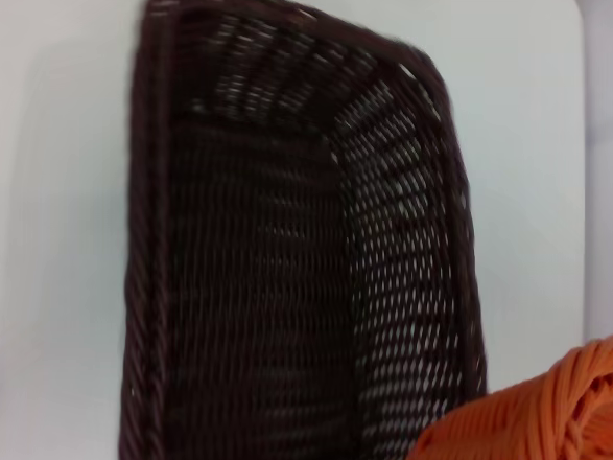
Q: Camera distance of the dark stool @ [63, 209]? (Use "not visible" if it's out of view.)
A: not visible
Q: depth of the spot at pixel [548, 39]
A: ~589 mm.
